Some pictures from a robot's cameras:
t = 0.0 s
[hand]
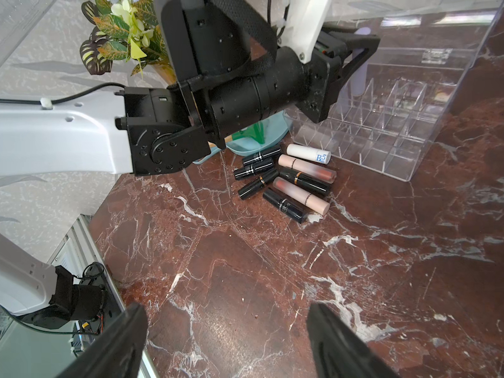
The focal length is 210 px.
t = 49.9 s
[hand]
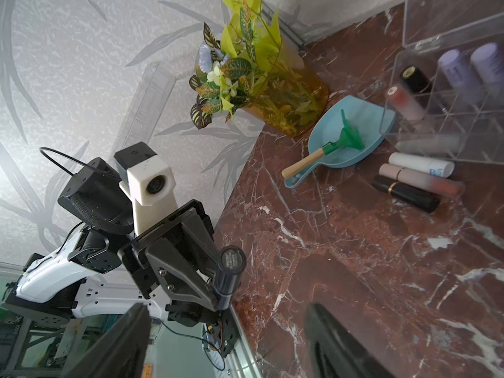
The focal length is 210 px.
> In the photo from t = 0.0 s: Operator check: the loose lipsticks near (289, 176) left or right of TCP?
right
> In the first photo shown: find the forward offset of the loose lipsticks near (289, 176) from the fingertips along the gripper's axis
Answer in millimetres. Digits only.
258
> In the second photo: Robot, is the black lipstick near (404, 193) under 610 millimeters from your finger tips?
yes
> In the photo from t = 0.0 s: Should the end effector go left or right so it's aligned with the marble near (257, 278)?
right
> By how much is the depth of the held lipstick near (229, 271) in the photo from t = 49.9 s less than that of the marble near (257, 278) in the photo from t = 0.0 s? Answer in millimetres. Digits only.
186
